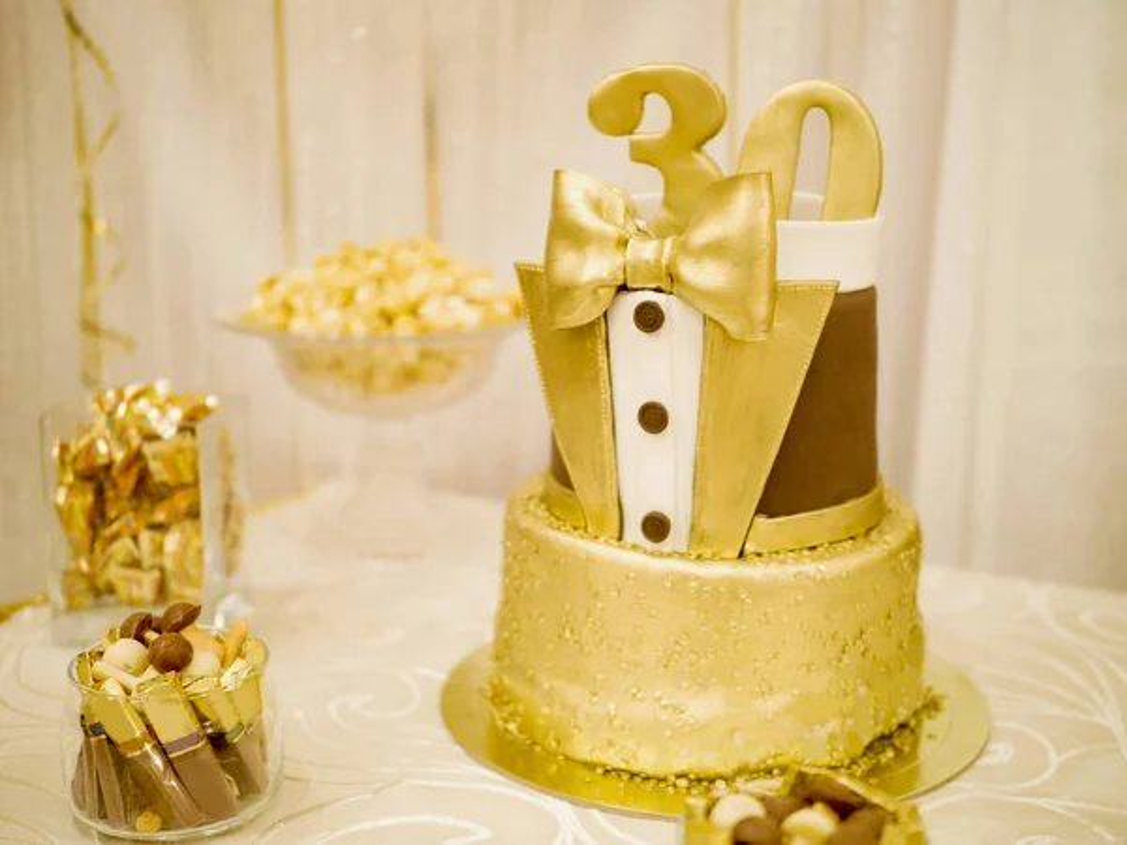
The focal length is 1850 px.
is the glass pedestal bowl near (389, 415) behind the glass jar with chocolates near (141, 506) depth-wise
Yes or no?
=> Yes.
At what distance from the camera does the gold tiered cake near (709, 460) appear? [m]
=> Estimated at 0.972 m.
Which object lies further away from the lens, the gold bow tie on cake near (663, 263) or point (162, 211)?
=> Point (162, 211) is the more distant one.
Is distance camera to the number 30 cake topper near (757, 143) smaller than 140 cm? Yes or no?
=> Yes.
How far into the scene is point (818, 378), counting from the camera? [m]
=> 0.977 m, roughly.
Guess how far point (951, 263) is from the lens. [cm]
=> Roughly 131.1 cm.
